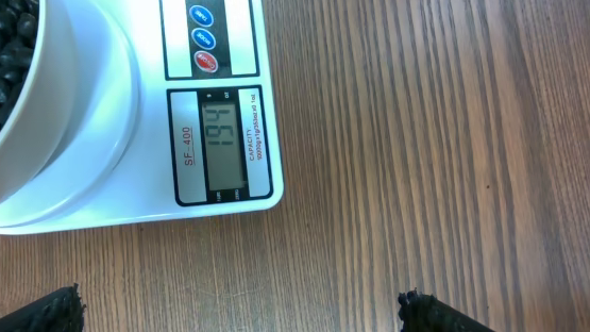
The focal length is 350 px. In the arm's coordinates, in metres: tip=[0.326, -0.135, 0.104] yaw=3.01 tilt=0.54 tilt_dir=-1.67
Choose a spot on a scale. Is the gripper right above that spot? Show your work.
Scale: at (166, 154)
Spot straight below the gripper: (252, 256)
Error right in the image ≈ -0.049 m
Error up in the image ≈ 0.058 m
Image right, in the arm's axes = (cos(yaw), sin(yaw)) = (cos(3.01), sin(3.01)) = (-0.991, 0.131)
Image up, in the arm's axes = (-sin(yaw), cos(yaw)) = (-0.131, -0.991)
Move = error right · image right + error up · image up = -0.049 · (-0.991, 0.131) + 0.058 · (-0.131, -0.991) = (0.041, -0.064) m
Target = tip + move = (0.326, -0.135) + (0.041, -0.064) = (0.367, -0.199) m
Length of the move = √(0.041² + (-0.064)²) = 0.076 m
Lined up (within 0.02 m)? 0.076 ≥ 0.02, so no
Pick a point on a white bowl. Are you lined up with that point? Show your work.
White bowl: at (14, 159)
Spot straight below the gripper: (252, 256)
Error right in the image ≈ -0.087 m
Error up in the image ≈ 0.044 m
Image right, in the arm's axes = (cos(yaw), sin(yaw)) = (cos(3.01), sin(3.01)) = (-0.991, 0.131)
Image up, in the arm's axes = (-sin(yaw), cos(yaw)) = (-0.131, -0.991)
Move = error right · image right + error up · image up = -0.087 · (-0.991, 0.131) + 0.044 · (-0.131, -0.991) = (0.080, -0.055) m
Target = tip + move = (0.326, -0.135) + (0.080, -0.055) = (0.406, -0.190) m
Length of the move = √(0.080² + (-0.055)²) = 0.097 m
Lined up (within 0.02 m)? 0.097 ≥ 0.02, so no
